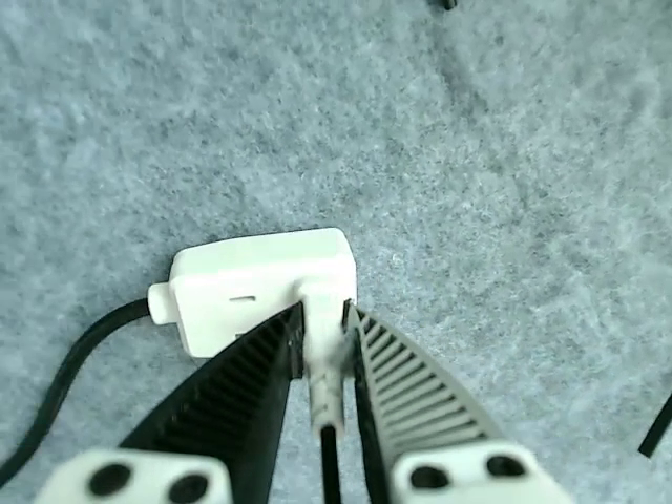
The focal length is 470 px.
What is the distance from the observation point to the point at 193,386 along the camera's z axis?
9.6cm

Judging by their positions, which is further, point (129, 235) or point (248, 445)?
point (129, 235)

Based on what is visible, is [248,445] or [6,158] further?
[6,158]

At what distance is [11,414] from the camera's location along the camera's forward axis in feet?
0.474

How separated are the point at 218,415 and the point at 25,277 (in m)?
0.074

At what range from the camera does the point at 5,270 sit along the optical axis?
0.410ft

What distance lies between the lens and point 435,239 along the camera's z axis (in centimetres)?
12.5

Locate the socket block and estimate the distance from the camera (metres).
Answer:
(261, 278), 0.120 metres

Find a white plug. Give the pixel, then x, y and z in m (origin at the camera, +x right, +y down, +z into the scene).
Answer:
[324,379], at (-0.003, 0.031, 0.118)

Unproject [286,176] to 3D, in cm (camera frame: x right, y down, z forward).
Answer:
(-1.2, -1.9, 11.7)

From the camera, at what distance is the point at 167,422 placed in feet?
0.281

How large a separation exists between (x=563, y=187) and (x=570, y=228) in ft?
0.039

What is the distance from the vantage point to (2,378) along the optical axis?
0.456 feet

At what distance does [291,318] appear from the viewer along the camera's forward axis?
117 millimetres

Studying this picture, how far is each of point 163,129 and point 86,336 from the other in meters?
0.064

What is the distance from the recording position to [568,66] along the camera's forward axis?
0.357ft

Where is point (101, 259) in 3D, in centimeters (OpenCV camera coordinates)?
(-6.1, 0.2, 12.5)
